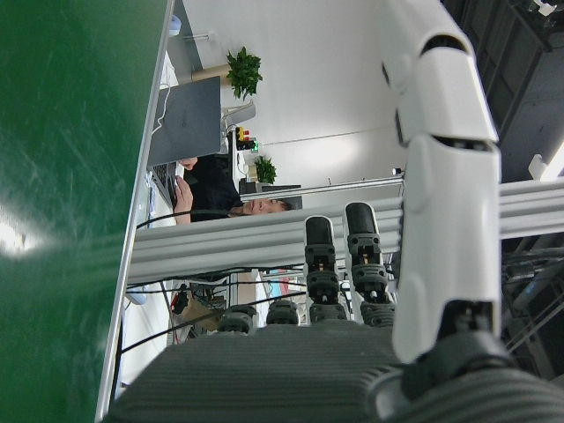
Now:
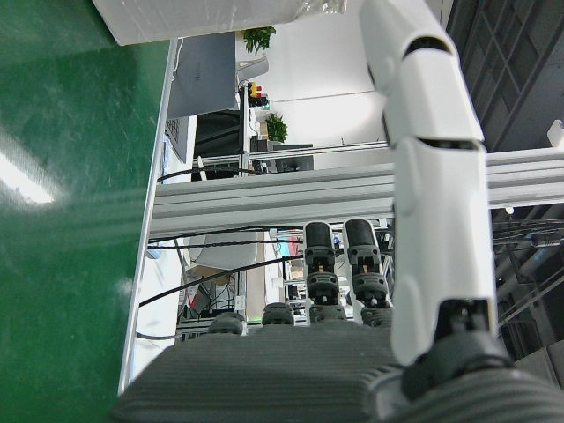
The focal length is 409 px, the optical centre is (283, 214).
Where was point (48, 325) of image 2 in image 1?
[16, 371]
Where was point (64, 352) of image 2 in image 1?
[33, 399]
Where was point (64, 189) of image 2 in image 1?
[38, 235]
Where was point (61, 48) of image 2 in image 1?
[39, 103]
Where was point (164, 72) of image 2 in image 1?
[144, 121]
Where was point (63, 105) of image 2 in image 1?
[40, 155]
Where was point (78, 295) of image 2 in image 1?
[50, 340]
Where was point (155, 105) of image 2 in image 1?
[135, 152]
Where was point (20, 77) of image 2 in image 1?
out of view
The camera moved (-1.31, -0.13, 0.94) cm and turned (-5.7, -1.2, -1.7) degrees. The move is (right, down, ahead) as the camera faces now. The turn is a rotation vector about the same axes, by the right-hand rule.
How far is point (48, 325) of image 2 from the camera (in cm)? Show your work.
Match in image 1: (16, 371)
Lens distortion: small
Without the rotation = (16, 371) rotated by (5.7, 1.2, 1.7) degrees = (32, 317)
Parallax in x = 32 - 48 = -16 px
Pixels from centre = 32 - 283 = -251 px
Depth = (focal length · move right - pixels from centre · move ahead) / parallax = (409 · (-1.31) - (-251) · 0.94) / (-16) = (-535.79 - (-235.94)) / (-16) = -299.85 / (-16) = 18.7 cm
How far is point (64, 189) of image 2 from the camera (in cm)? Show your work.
Match in image 1: (38, 235)
Lens distortion: small
Without the rotation = (38, 235) rotated by (5.7, 1.2, 1.7) degrees = (49, 187)
Parallax in x = 49 - 64 = -15 px
Pixels from centre = 49 - 283 = -234 px
Depth = (focal length · move right - pixels from centre · move ahead) / parallax = (409 · (-1.31) - (-234) · 0.94) / (-15) = (-535.79 - (-219.96)) / (-15) = -315.83 / (-15) = 21.1 cm
